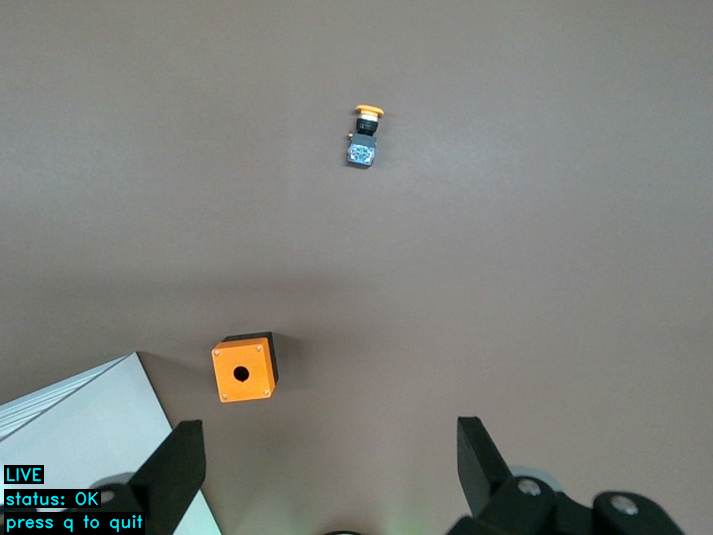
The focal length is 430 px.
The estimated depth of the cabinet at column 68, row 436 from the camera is 18.2in.
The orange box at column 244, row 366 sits 23.1in from the camera.
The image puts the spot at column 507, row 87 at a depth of 23.2in.
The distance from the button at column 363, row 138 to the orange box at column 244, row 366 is 13.7in.
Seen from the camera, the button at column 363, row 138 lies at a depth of 22.8in.
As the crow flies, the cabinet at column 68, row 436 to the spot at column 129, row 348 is 7.9in.
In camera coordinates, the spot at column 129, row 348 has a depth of 25.6in.
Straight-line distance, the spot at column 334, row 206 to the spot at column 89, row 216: 14.1in.
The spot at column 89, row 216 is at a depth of 24.5in.
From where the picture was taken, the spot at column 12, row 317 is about 25.3in away.
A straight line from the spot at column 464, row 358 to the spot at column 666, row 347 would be 12.0in long.
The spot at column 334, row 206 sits 24.3in from the camera.
